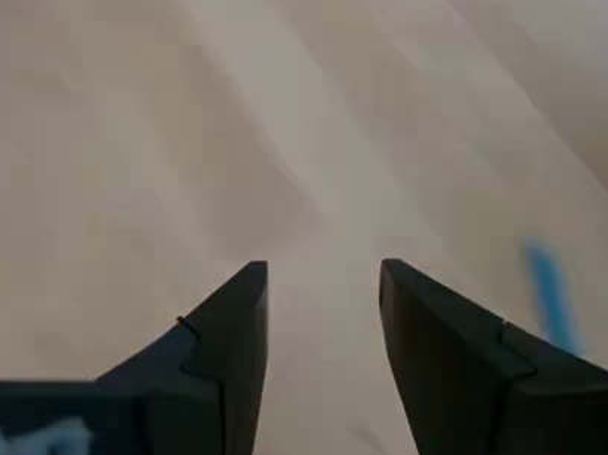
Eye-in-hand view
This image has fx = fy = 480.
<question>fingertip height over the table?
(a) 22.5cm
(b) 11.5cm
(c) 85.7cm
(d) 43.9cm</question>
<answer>b</answer>
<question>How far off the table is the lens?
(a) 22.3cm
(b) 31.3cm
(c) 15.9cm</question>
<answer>a</answer>
